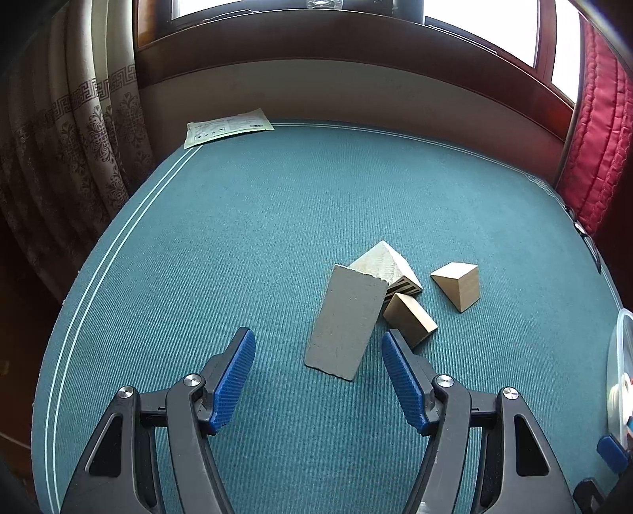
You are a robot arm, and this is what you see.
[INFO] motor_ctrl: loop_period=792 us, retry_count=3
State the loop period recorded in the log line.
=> 792 us
If you measured from the camera, how much farther would the surface at (230, 66) be than the small tan wedge near (410, 318)? A rough figure will do.
=> Approx. 20 cm.
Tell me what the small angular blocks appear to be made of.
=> Wood
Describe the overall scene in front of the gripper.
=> A gripper with two blue-padded fingers is over a teal ribbed fabric surface with pale stitching near its edge. A flat grey rectangular piece and a few wooden blocks lie together near the middle, with a pale paper at the far edge. Behind are a patterned curtain on the left, a wooden window frame and a red quilted item on the right.
Pick the farther one: the paper sheet near (228, 127) or the point near (345, 322).
=> The paper sheet.
